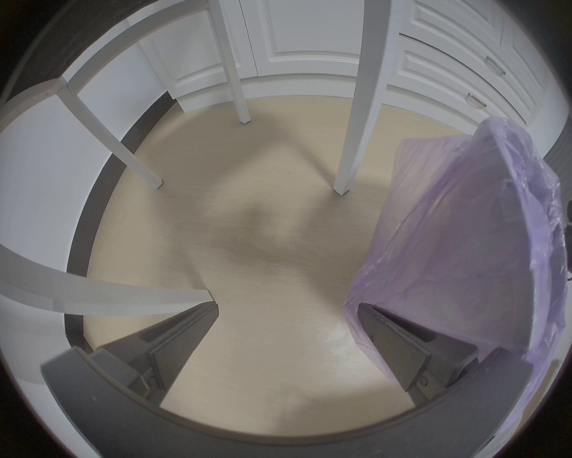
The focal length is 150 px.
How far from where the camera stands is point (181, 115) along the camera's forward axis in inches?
20.42

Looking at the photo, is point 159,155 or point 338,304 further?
point 159,155

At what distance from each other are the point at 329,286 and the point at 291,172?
243 mm

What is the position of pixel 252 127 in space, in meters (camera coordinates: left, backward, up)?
(0.100, -0.402, 0.302)

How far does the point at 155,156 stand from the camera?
433 mm

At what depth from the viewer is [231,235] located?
0.290 metres

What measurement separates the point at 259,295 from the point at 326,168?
29.0cm

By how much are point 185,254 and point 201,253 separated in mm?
43

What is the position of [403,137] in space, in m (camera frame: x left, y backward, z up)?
(-0.344, -0.339, 0.271)

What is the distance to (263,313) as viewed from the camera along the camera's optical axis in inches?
9.26

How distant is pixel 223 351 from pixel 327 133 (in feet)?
1.765

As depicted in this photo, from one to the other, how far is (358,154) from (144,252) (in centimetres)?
49.8

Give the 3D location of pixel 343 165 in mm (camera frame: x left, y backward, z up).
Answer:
(-93, -228, 103)

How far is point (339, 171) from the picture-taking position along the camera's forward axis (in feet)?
0.823

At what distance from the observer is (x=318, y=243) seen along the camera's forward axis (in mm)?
266

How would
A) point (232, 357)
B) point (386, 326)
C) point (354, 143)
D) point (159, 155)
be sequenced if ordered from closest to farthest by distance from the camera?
1. point (386, 326)
2. point (354, 143)
3. point (232, 357)
4. point (159, 155)

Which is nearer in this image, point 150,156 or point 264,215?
point 264,215

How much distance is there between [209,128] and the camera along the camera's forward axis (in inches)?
17.03

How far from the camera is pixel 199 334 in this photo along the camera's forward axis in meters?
0.070

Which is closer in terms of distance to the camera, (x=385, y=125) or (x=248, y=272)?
(x=248, y=272)

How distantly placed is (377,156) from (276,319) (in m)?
0.412

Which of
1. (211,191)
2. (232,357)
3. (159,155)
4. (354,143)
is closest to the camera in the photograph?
(354,143)

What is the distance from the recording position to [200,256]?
0.282 m
